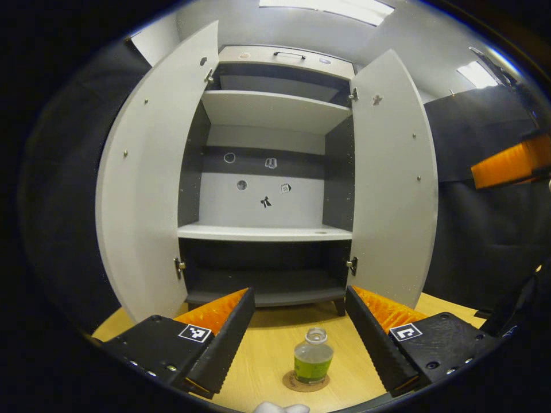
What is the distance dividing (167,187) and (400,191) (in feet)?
1.517

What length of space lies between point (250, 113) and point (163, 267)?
56.6 cm

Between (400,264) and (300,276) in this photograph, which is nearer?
(400,264)

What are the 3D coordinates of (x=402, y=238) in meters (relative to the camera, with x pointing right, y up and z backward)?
(0.235, -0.068, -0.278)

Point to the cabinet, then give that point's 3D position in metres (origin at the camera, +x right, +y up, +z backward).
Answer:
[272,172], at (-0.012, 0.144, -0.671)

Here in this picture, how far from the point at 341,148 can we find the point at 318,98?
30.5 centimetres

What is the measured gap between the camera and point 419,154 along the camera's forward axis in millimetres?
238

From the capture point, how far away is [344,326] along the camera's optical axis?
0.419 m

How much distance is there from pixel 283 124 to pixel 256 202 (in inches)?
13.75

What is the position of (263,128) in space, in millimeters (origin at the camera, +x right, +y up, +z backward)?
(-55, 348, -661)

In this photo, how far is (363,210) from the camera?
0.411m

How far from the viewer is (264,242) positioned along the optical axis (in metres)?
0.656

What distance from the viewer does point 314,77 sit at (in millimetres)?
474

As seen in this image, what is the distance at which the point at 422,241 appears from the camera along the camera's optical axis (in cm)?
22.9

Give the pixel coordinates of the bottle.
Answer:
(313, 357)

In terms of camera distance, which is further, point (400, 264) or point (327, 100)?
point (327, 100)

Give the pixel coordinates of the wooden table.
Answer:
(261, 355)

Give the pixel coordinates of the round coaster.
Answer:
(305, 388)

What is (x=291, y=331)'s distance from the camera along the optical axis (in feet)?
1.347

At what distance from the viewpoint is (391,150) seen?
31.3cm

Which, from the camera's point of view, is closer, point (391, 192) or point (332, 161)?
point (391, 192)
